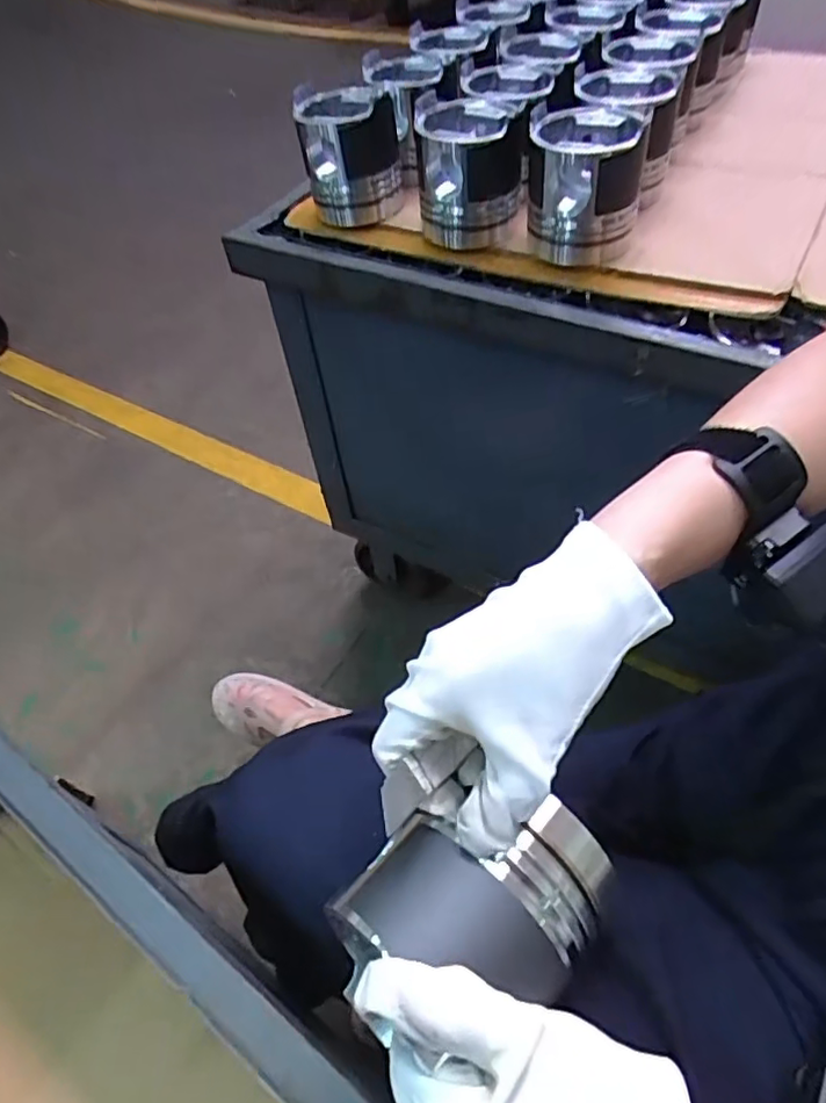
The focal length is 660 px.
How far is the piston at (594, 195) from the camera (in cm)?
59.7
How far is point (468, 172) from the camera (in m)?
0.584
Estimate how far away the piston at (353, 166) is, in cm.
67.3
